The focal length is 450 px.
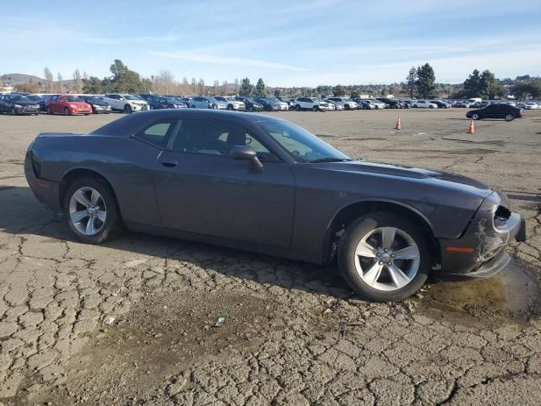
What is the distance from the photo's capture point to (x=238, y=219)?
165 inches

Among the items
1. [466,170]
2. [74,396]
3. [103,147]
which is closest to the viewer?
[74,396]

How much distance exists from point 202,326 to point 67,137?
10.4 ft

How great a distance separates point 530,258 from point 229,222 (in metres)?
3.23

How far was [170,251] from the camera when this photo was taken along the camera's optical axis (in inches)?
191

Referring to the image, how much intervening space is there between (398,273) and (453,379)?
3.72 feet

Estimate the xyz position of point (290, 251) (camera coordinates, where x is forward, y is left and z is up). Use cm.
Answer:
(407, -18, -43)

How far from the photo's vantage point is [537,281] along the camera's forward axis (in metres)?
4.25

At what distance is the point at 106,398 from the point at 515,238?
344 cm

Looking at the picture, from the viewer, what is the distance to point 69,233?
211 inches

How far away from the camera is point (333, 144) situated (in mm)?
16377

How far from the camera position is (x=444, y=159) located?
12583 millimetres

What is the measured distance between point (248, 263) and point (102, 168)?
1.87 m

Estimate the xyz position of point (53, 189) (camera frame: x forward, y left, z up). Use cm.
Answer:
(516, 248, 15)

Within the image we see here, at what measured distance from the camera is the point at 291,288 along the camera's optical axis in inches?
158

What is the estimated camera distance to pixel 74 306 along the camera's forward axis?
3.57m

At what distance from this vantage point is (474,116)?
38869mm

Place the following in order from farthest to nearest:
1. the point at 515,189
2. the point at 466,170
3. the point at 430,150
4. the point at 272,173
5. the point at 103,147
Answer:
1. the point at 430,150
2. the point at 466,170
3. the point at 515,189
4. the point at 103,147
5. the point at 272,173

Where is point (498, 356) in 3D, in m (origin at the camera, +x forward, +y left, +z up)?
(3.01, -1.51, -1.02)

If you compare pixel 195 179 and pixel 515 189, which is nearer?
pixel 195 179

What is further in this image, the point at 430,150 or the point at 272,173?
the point at 430,150

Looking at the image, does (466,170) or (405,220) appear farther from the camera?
(466,170)

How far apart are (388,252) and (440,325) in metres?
0.70
